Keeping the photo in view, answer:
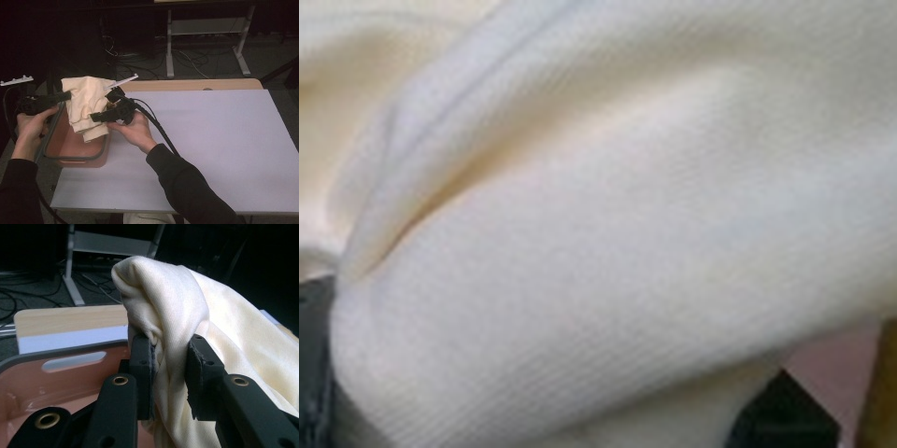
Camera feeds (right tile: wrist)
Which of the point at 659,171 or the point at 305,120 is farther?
the point at 305,120

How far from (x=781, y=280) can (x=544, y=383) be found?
0.066 ft

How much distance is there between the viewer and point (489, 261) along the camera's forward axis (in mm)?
74

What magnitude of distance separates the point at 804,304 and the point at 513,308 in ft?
0.074

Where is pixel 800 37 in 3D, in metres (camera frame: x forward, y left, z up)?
(0.072, -0.015, 0.014)

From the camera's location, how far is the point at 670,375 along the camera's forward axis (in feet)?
0.238

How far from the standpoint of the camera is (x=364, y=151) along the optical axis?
0.310ft

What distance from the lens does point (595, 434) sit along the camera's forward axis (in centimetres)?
7.8

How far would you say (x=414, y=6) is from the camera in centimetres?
10.4

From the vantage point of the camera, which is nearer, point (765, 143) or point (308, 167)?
point (765, 143)

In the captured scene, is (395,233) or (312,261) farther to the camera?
(312,261)

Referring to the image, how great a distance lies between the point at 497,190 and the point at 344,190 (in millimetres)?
30

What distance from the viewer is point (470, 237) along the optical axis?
75 mm

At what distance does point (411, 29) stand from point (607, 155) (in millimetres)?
36

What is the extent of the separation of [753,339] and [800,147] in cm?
1.6

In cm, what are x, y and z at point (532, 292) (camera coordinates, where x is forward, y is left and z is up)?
(7.2, 0.6, -0.6)

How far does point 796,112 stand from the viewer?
73mm

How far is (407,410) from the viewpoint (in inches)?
2.96

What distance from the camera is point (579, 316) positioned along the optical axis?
71 mm

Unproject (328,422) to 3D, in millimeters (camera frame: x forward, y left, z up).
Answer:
(76, 25, -19)
